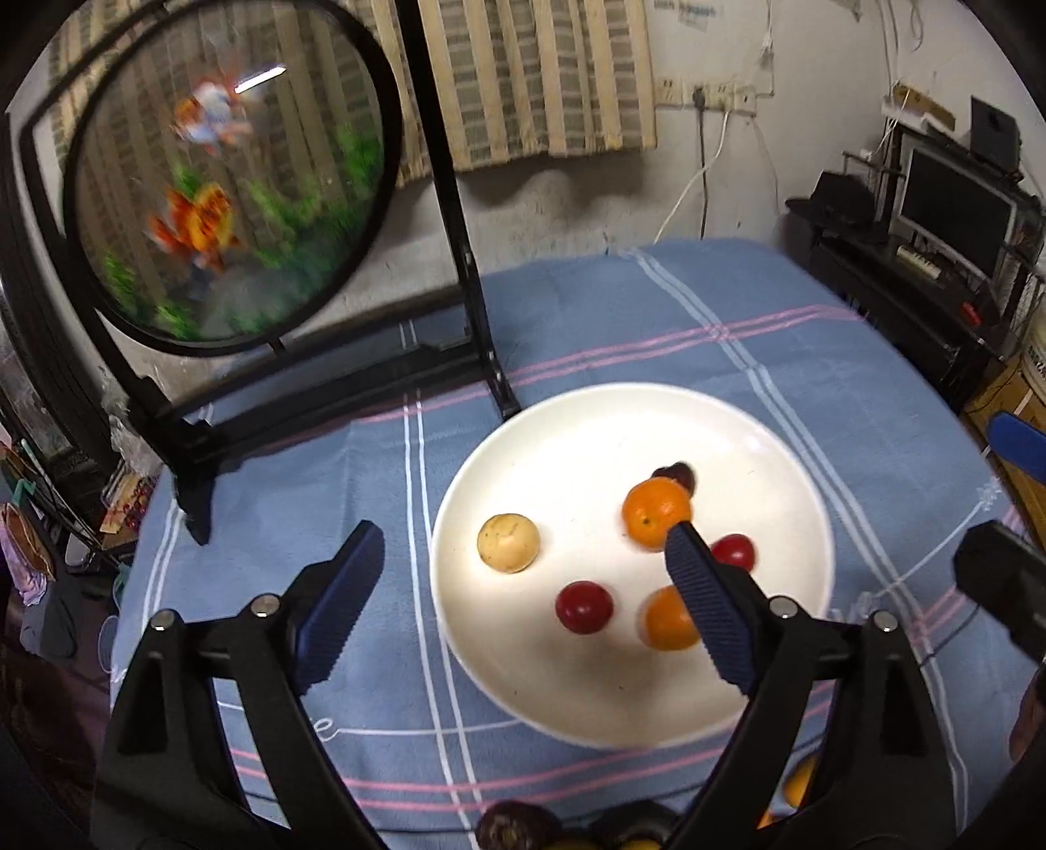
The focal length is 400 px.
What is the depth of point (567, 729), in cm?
15.4
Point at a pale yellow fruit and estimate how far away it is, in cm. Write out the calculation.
Position in the image: (508, 543)
Edge pixels: (476, 544), (540, 544)
Size in pixels = 540 - 476 = 64 px
Real size ≈ 3.9 cm
Depth = focal length · real size / size in pixels = 400 · 3.9 / 64 = 24.4 cm
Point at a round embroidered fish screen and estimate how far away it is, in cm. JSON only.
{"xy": [223, 170], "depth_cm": 18.1}
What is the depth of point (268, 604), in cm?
6.7
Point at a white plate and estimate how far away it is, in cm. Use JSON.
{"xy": [523, 680], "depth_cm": 18.6}
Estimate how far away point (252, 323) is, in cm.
26.6
